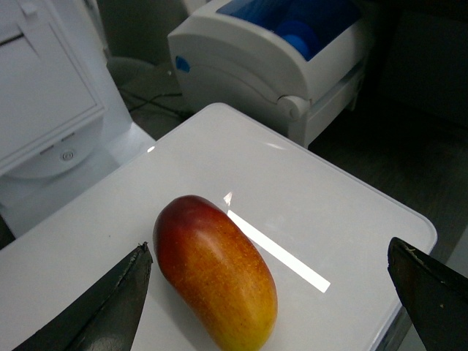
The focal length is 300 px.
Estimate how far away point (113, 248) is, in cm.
25.7
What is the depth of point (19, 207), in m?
0.317
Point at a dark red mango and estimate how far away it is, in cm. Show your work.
Position in the image: (216, 271)
Edge pixels: (184, 299), (253, 246)
Apparent span = √((253 − 184)² + (299 − 246)²) = 87 px
Actual span ≈ 5.5 cm
Distance from the camera = focal length × actual span ÷ apparent span = 300 × 5.5 ÷ 87 = 19.0 cm
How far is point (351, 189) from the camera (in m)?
0.283
